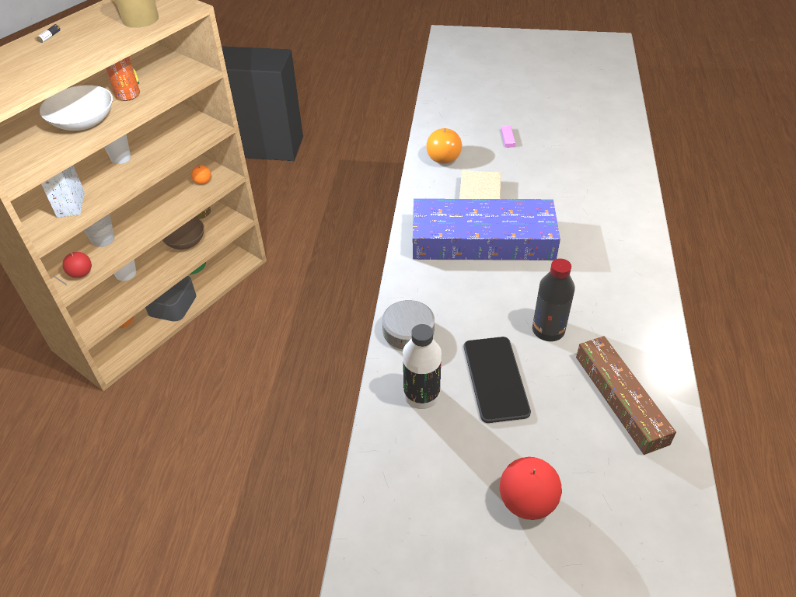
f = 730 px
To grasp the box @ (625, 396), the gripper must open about 55 millimeters.
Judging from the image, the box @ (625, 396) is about 192 millimeters long.
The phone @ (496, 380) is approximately 76 millimeters in width.
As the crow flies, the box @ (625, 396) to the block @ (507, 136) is 695 millimeters.
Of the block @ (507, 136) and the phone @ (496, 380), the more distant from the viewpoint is the block.
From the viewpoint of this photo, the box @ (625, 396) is 1072 millimeters away.
